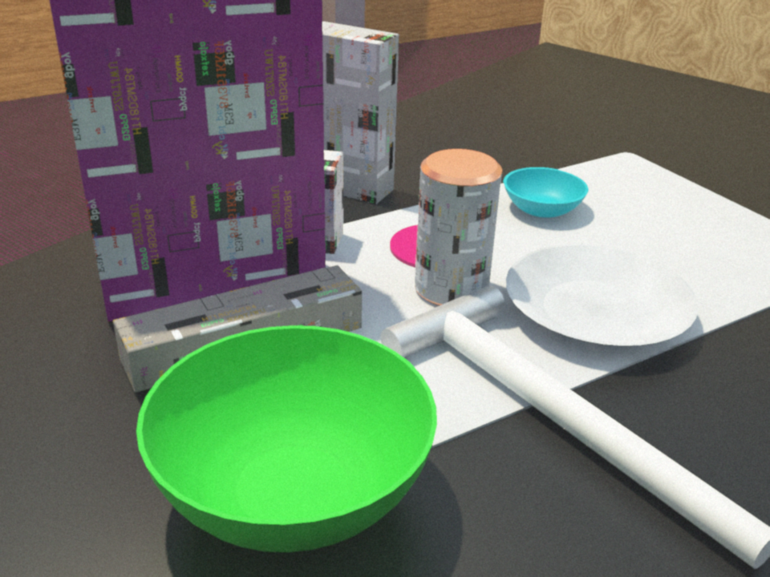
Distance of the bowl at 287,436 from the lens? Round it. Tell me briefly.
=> Somewhere near 0.57 metres.
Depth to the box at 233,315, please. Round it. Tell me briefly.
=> Its depth is about 0.64 metres.
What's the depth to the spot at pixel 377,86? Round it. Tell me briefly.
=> 0.82 metres.
